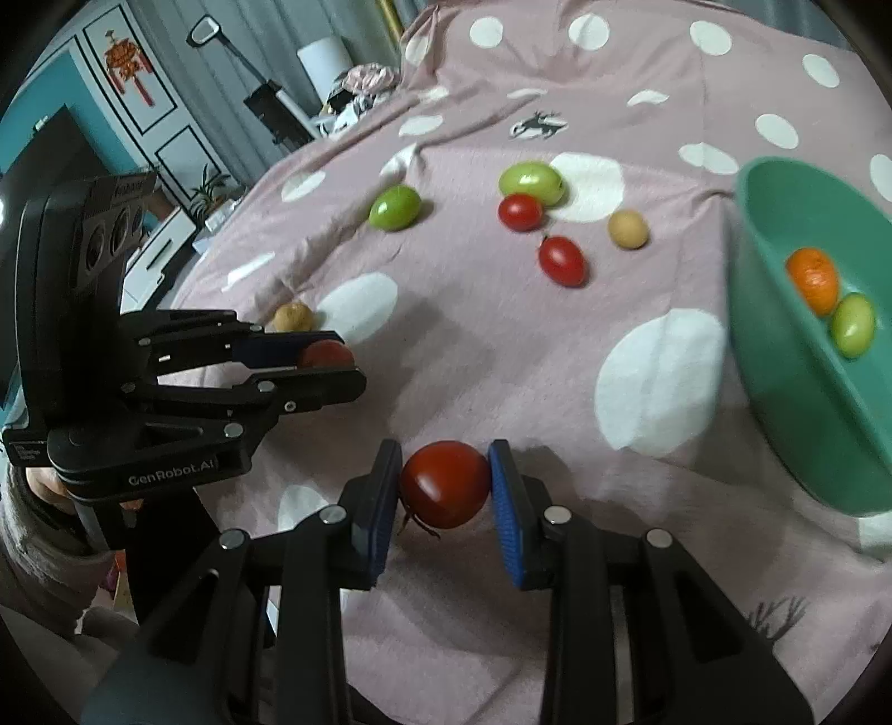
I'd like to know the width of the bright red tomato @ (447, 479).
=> 2.9 centimeters
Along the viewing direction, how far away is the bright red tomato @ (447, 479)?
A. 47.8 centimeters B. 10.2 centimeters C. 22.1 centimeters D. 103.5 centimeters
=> B
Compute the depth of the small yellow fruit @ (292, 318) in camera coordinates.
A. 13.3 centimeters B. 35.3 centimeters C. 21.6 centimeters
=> C
